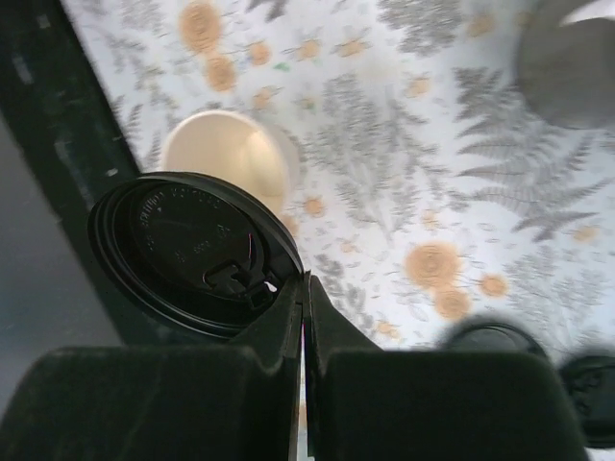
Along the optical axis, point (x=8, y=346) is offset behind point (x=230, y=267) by 337 mm.
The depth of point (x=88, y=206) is 401 mm.
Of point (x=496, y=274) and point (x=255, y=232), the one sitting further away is point (x=496, y=274).
